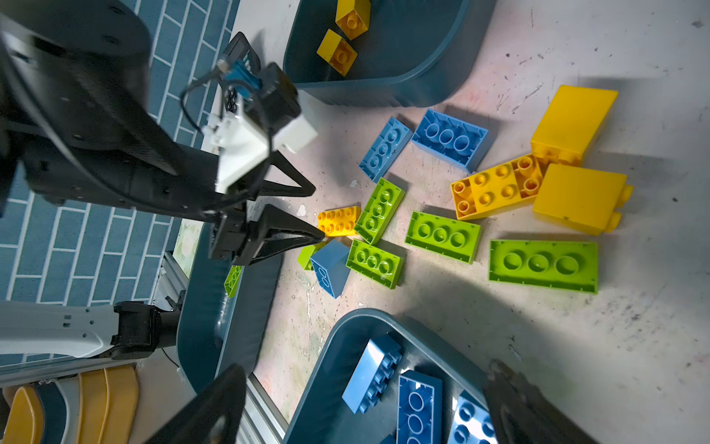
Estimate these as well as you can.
If you average the pixel positions of the small light blue brick near (381, 356) and the green brick near (560, 265), is the result to the right or left of the small light blue brick near (381, 356)?
Answer:
Right
If a robot used the green brick near (560, 265)'s position as its estimate of where the small light blue brick near (381, 356) is, which way would that estimate be off in the image, right or left?
Answer:
Right
